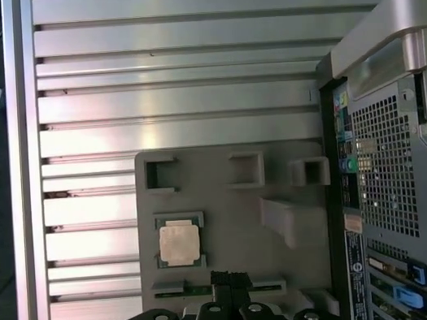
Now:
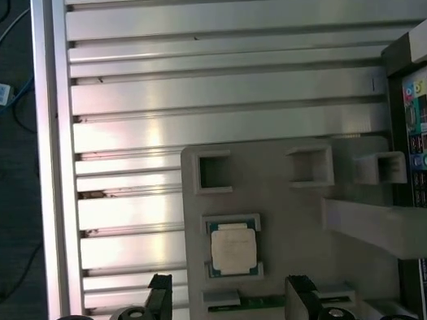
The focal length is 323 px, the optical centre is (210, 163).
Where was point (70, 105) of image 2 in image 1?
[37, 115]
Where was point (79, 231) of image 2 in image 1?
[45, 227]
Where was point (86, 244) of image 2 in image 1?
[52, 238]
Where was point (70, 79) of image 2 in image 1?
[37, 91]
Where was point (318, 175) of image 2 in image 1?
[255, 177]
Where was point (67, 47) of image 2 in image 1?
[35, 63]
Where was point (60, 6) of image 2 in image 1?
[29, 26]
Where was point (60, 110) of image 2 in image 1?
[28, 119]
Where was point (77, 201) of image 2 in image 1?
[43, 200]
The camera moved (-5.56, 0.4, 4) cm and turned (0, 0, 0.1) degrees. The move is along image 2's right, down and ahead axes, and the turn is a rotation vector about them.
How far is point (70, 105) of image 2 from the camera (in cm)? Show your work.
Match in image 1: (37, 115)
Lens distortion: small
Without the rotation = (37, 115) rotated by (0, 0, -0.1) degrees = (37, 115)
Shift in x = 37 - 70 = -33 px
Pixels from centre = 37 - 210 = -173 px
Depth = (focal length * move right - pixels from centre * move ahead) / shift = (323 * (-5.56) - (-173) * 4) / (-33) = (-1795.88 - (-692)) / (-33) = -1103.88 / (-33) = 33.5 cm
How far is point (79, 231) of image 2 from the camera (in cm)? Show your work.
Match in image 1: (45, 227)
Lens distortion: small
Without the rotation = (45, 227) rotated by (0, 0, -0.1) degrees = (45, 227)
Shift in x = 45 - 79 = -34 px
Pixels from centre = 45 - 210 = -165 px
Depth = (focal length * move right - pixels from centre * move ahead) / shift = (323 * (-5.56) - (-165) * 4) / (-34) = (-1795.88 - (-660)) / (-34) = -1135.88 / (-34) = 33.4 cm
